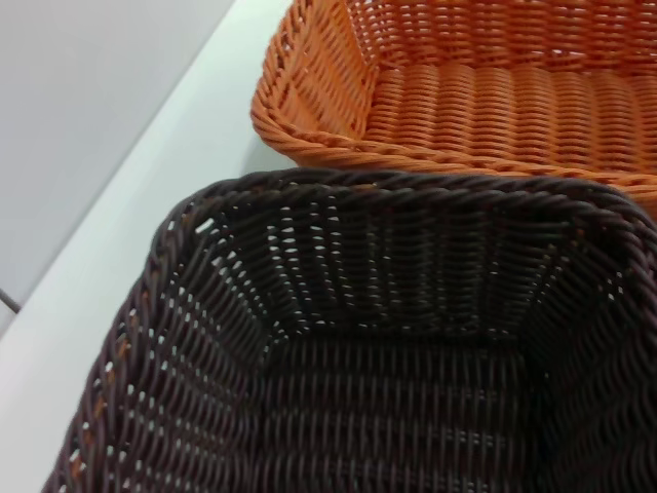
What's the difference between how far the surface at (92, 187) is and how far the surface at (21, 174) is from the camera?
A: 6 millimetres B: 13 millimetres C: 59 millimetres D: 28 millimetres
C
